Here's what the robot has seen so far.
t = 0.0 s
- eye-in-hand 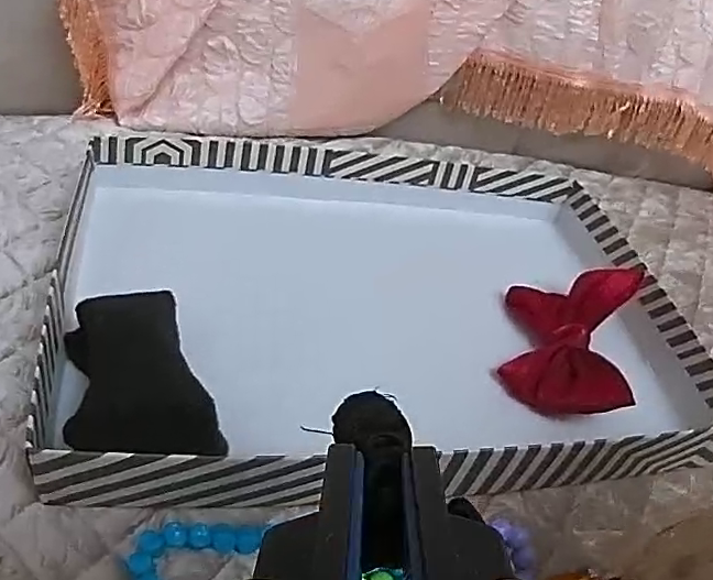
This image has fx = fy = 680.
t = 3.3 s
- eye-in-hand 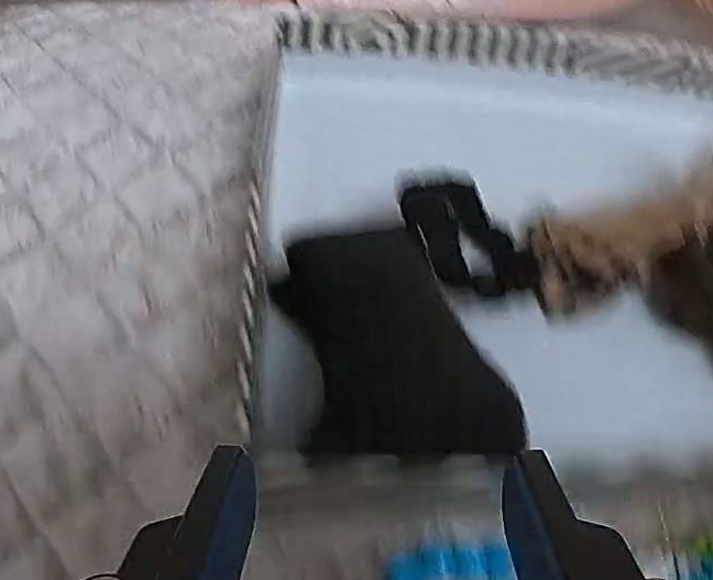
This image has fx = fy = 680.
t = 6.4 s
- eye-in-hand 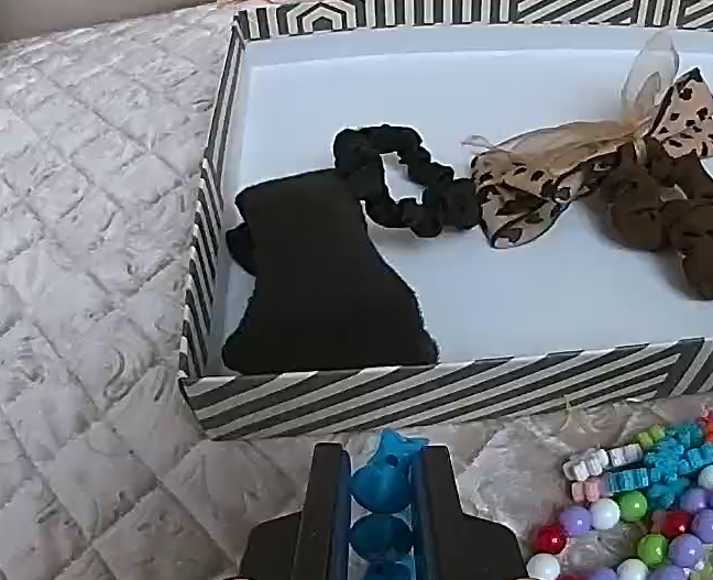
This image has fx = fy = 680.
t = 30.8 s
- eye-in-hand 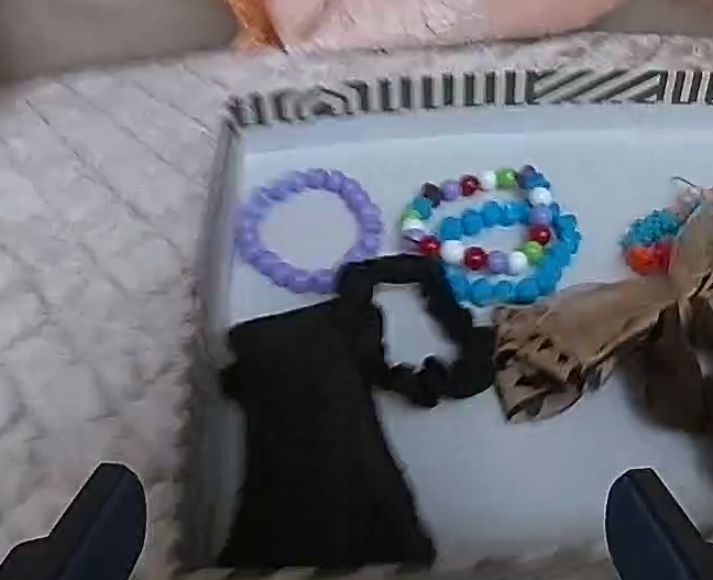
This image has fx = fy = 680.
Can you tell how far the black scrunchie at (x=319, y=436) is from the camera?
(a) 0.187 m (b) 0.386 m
(a) 0.187 m
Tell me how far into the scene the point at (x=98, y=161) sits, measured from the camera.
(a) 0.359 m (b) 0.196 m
(a) 0.359 m
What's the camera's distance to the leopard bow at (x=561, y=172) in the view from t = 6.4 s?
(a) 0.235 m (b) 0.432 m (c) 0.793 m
(a) 0.235 m
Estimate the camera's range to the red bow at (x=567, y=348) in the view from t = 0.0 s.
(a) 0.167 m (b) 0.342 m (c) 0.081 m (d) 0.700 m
(b) 0.342 m
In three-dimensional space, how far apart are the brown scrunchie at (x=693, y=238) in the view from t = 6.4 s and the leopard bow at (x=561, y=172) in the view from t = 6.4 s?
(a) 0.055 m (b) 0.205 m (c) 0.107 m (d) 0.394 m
(a) 0.055 m
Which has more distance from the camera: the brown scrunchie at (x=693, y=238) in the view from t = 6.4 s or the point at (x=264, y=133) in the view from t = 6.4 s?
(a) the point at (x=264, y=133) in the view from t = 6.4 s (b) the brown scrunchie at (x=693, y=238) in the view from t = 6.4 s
(a) the point at (x=264, y=133) in the view from t = 6.4 s
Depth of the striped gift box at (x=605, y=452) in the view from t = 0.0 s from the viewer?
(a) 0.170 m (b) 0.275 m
(b) 0.275 m
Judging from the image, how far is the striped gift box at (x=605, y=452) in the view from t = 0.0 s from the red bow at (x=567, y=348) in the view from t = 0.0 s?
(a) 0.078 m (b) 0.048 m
(a) 0.078 m
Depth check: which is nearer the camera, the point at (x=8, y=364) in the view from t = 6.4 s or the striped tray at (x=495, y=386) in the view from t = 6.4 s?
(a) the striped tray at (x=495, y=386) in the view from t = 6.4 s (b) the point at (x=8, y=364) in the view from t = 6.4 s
(a) the striped tray at (x=495, y=386) in the view from t = 6.4 s
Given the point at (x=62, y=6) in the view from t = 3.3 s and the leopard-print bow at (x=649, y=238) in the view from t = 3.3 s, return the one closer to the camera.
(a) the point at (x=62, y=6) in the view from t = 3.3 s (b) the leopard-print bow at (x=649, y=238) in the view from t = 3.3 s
(b) the leopard-print bow at (x=649, y=238) in the view from t = 3.3 s
